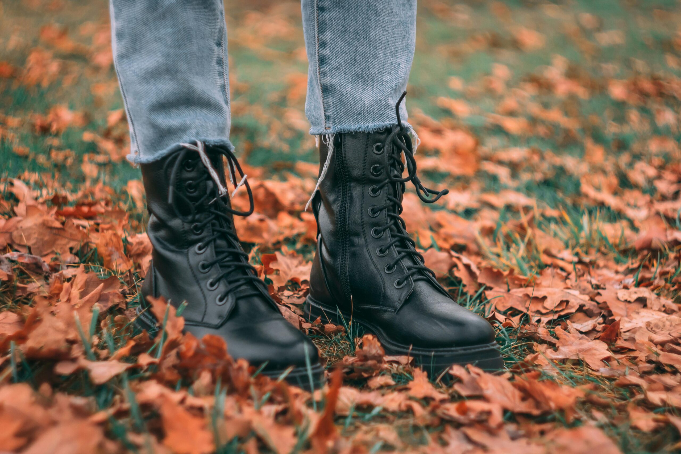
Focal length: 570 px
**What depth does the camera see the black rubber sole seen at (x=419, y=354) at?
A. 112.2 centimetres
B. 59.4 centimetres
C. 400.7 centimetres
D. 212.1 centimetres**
B. 59.4 centimetres

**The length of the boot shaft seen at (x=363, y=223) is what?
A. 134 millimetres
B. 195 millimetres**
B. 195 millimetres

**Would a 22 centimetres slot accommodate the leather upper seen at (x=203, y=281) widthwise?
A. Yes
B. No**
A. Yes

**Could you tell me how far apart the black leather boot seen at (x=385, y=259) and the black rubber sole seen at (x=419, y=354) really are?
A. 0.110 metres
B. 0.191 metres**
A. 0.110 metres

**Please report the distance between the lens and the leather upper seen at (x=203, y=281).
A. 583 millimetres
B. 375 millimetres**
A. 583 millimetres

